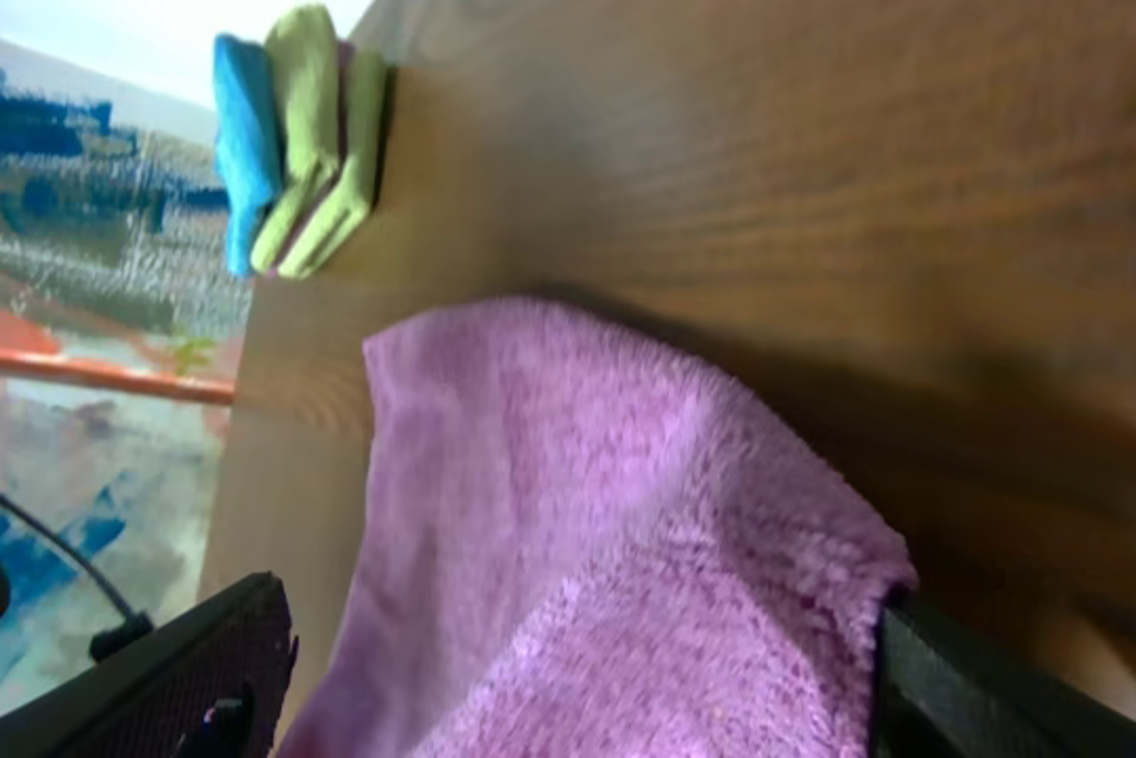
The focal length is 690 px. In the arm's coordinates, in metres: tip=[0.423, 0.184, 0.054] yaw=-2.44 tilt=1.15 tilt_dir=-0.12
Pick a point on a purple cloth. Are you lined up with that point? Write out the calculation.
Purple cloth: pixel (735, 577)
Going straight down, the gripper lands at: (730, 622)
Offset right in the picture ≈ 0.002 m
Offset up in the picture ≈ 0.007 m
Picture right, in the arm's axes = (cos(yaw), sin(yaw)) = (cos(-2.44), sin(-2.44)) = (-0.764, -0.645)
Picture up, in the arm's axes = (-sin(yaw), cos(yaw)) = (0.645, -0.764)
Move = offset right * picture right + offset up * picture up = 0.002 * (-0.764, -0.645) + 0.007 * (0.645, -0.764) = (0.003, -0.007) m
Target = tip + move = (0.423, 0.184) + (0.003, -0.007) = (0.426, 0.177) m
Distance to move = sqrt(0.003^2 + (-0.007)^2) = 0.008 m
Lined up (within 0.02 m)? 0.008 < 0.02, so yes
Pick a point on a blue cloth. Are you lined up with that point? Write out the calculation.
Blue cloth: pixel (249, 158)
Going straight down, the gripper lands at: (730, 622)
Offset right in the picture ≈ -0.347 m
Offset up in the picture ≈ 0.273 m
Picture right, in the arm's axes = (cos(yaw), sin(yaw)) = (cos(-2.44), sin(-2.44)) = (-0.764, -0.645)
Picture up, in the arm's axes = (-sin(yaw), cos(yaw)) = (0.645, -0.764)
Move = offset right * picture right + offset up * picture up = -0.347 * (-0.764, -0.645) + 0.273 * (0.645, -0.764) = (0.441, 0.015) m
Target = tip + move = (0.423, 0.184) + (0.441, 0.015) = (0.864, 0.199) m
Distance to move = sqrt(0.441^2 + 0.015^2) = 0.441 m
Lined up (within 0.02 m)? 0.441 >= 0.02, so no
